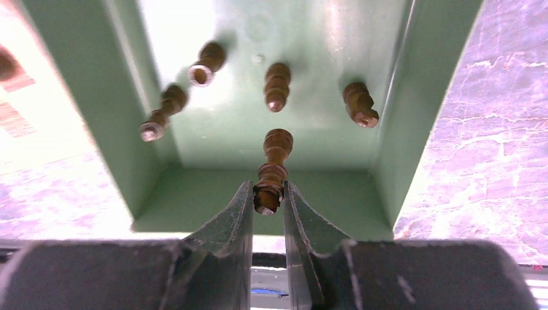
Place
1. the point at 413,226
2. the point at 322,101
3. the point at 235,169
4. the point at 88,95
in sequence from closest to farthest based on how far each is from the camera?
the point at 88,95 < the point at 322,101 < the point at 235,169 < the point at 413,226

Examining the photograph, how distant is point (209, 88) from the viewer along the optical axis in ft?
0.634

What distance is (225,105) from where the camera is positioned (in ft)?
0.659

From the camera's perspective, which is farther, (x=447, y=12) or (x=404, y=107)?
(x=404, y=107)

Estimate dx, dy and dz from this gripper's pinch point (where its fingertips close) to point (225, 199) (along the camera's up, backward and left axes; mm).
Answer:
(-16, -63, 34)

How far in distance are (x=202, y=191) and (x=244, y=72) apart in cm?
9.8

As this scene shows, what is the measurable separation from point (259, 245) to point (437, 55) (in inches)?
10.00

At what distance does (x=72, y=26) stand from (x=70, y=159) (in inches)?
6.02

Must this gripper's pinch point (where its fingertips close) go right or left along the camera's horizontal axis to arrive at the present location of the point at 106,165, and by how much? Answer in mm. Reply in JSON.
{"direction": "left", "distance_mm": 97}

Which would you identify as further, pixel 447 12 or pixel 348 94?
pixel 348 94

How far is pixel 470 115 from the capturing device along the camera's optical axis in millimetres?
196

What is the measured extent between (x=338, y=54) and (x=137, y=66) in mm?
131

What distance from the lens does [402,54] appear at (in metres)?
0.168

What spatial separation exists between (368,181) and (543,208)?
0.570ft

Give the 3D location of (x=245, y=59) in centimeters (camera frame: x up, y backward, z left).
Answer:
(6.2, -17.8, 1.7)

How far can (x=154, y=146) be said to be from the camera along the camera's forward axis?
220mm

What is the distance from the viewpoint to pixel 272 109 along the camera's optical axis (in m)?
0.153

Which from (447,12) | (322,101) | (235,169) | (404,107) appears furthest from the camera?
(235,169)

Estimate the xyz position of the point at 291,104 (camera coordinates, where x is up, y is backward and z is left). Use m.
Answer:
(0.036, -0.197, -0.013)

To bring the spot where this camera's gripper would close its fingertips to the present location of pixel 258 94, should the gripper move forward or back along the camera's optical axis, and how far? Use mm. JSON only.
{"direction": "forward", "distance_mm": 44}

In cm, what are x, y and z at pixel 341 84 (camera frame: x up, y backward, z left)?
(4.7, -18.5, -4.6)

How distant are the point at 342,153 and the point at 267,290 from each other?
0.819 ft

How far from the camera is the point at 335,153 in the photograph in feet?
0.729

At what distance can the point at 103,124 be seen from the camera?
16.0 centimetres

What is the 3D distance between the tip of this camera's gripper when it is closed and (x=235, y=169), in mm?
95

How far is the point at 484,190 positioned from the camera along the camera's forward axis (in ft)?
0.794

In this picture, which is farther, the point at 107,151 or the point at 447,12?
the point at 107,151
